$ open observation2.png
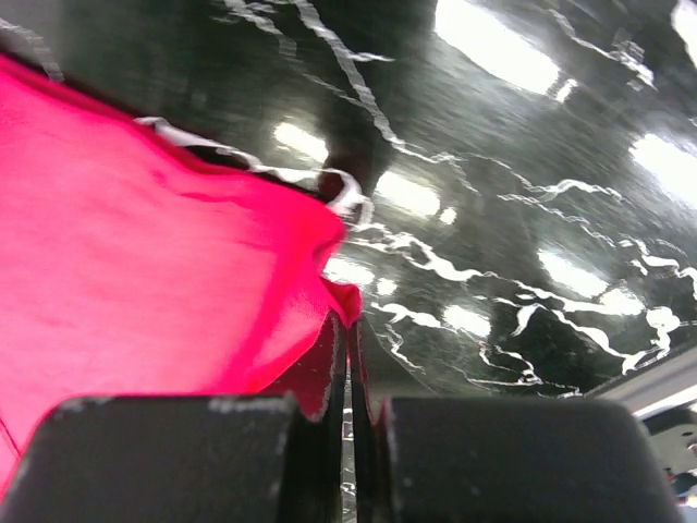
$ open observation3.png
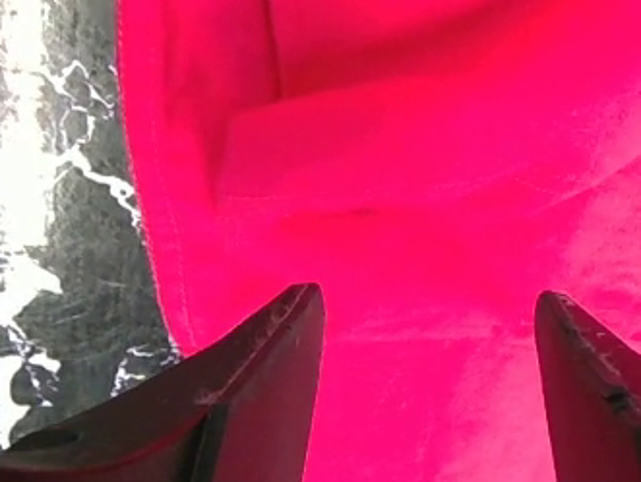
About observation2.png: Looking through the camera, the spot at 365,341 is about 112 mm away.
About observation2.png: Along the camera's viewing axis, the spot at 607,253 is 172 mm out.
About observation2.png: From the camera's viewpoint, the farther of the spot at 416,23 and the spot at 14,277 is the spot at 14,277.
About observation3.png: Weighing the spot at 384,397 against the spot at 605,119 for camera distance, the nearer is the spot at 605,119.
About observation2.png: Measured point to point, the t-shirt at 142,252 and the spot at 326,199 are 79 mm apart.
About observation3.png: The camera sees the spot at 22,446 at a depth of 81 mm.
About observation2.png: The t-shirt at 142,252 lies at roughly 173 mm from the camera.
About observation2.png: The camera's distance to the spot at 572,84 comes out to 126 mm.
